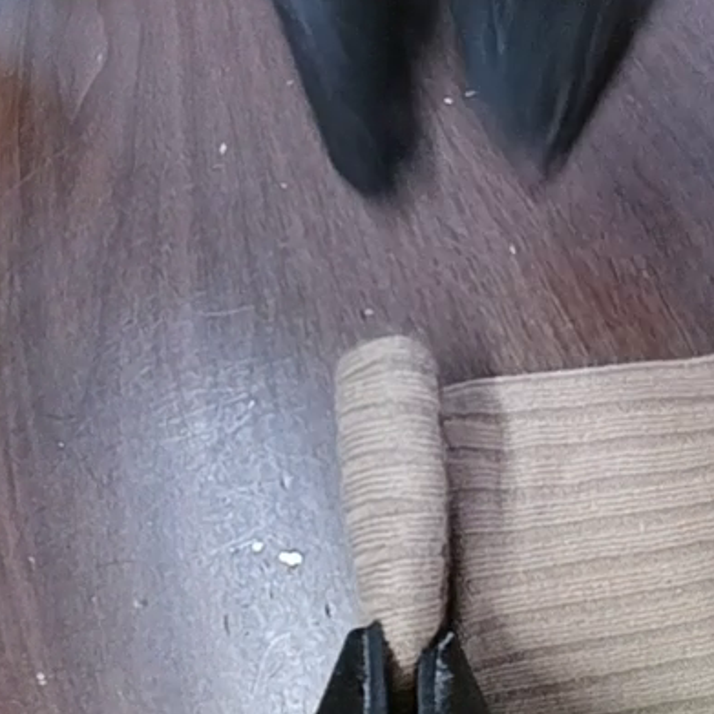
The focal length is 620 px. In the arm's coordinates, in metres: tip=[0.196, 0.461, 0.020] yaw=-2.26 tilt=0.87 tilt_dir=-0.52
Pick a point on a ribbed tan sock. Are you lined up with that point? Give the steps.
Ribbed tan sock: pixel (711, 550)
Where the gripper would land if lowered vertically: (404, 654)
Gap right in the image: about 0.053 m
Gap up in the image: about 0.014 m
Image right, in the arm's axes = (cos(yaw), sin(yaw)) = (cos(-2.26), sin(-2.26)) = (-0.636, -0.772)
Image up, in the arm's axes = (-sin(yaw), cos(yaw)) = (0.772, -0.636)
Move = gap right * image right + gap up * image up = 0.053 * (-0.636, -0.772) + 0.014 * (0.772, -0.636) = (-0.023, -0.050) m
New position = tip + move = (0.196, 0.461) + (-0.023, -0.050) = (0.173, 0.411) m
Length of the move = sqrt((-0.023)^2 + (-0.050)^2) = 0.055 m
Lined up (within 0.02 m)? 0.055 >= 0.02, so no
